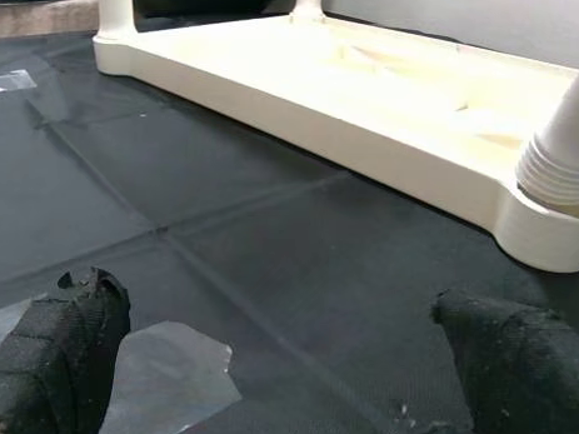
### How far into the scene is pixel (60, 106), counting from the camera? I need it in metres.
roughly 0.380 m

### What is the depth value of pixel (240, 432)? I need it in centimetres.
roughly 15.8 cm

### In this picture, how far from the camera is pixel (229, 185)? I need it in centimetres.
roughly 30.1 cm

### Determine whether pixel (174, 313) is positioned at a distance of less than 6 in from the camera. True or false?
false

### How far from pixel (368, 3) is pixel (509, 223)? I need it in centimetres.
roughly 58.2 cm

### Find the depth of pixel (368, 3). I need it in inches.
roughly 29.8 in

